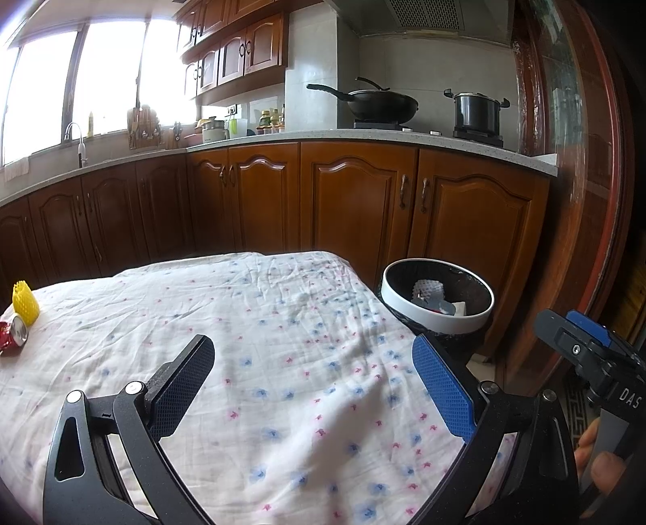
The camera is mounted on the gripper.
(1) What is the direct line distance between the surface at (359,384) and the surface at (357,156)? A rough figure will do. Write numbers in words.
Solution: seventy-three centimetres
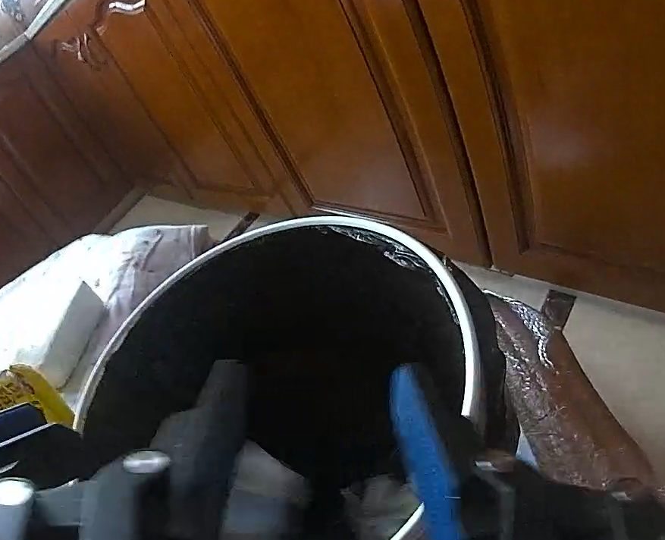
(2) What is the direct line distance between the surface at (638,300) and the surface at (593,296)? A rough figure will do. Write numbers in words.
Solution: nine centimetres
